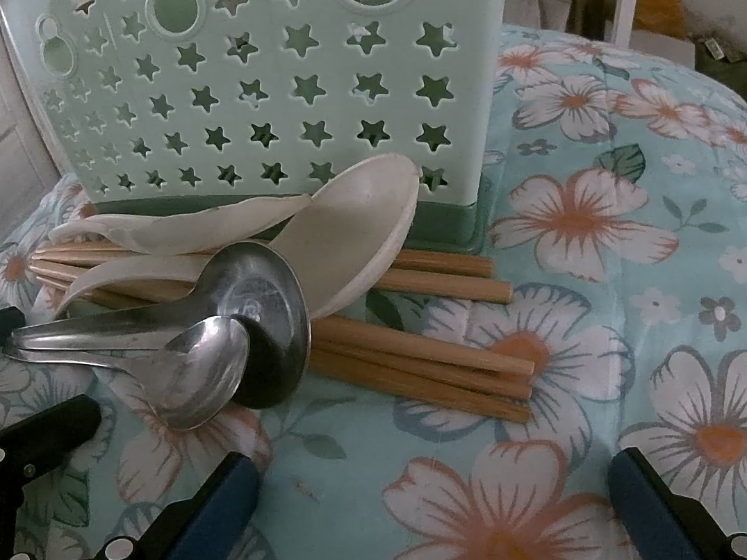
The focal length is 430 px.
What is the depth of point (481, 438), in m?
0.11
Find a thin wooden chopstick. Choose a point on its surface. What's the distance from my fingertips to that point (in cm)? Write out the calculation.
Where the fingertips would meet: at (439, 459), depth ≈ 12.9 cm
Thin wooden chopstick: at (476, 381), depth ≈ 11.2 cm
Forward = object depth − fingertip depth = 11.2 − 12.9 = -1.7 cm
Right of the fingertips ≈ 0.9 cm
Down from the fingertips ≈ -2.6 cm
Distance = √(forward² + right² + down²) = √((-1.7)² + 0.9² + (-2.6)²) = 3.2 cm
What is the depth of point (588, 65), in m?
0.22
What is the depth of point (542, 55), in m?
0.23
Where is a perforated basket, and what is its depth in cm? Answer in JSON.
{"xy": [217, 42], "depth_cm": 8.1}
